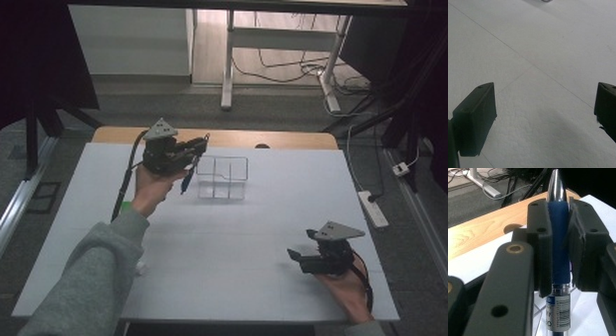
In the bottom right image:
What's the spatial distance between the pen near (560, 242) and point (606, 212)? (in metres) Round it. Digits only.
0.45
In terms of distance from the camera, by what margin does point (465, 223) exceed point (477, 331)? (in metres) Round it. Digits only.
0.41
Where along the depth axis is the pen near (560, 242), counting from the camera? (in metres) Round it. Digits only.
0.10
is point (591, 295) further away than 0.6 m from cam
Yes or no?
no
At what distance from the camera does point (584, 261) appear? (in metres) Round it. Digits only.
0.08
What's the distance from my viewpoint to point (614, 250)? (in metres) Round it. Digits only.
0.08
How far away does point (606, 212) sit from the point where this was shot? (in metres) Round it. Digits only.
0.51
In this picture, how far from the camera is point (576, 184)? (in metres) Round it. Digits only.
1.38
